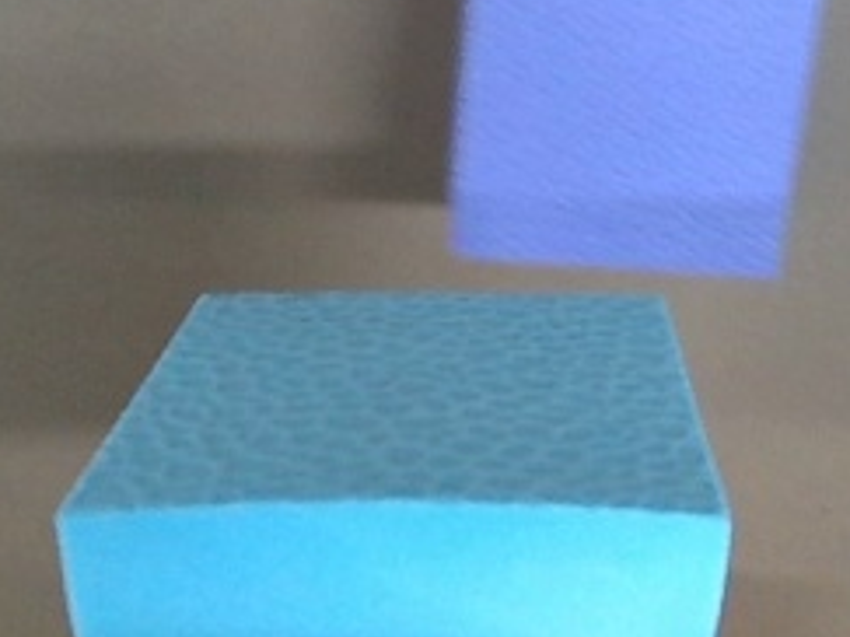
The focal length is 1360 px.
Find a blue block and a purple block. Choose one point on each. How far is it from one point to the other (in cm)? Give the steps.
Blue block: pixel (393, 607), depth ~ 12.0 cm
Purple block: pixel (638, 89), depth ~ 23.2 cm
Offset across the image ~ 6.2 cm
Depth offset = 23.2 - 12.0 = 11.2 cm
Distance = sqrt(offset across the image**2 + depth offset**2) = sqrt(6.2**2 + 11.2**2) = 12.8 cm
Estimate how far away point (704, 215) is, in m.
0.240
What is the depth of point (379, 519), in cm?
11.8
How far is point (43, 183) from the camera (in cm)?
29.7
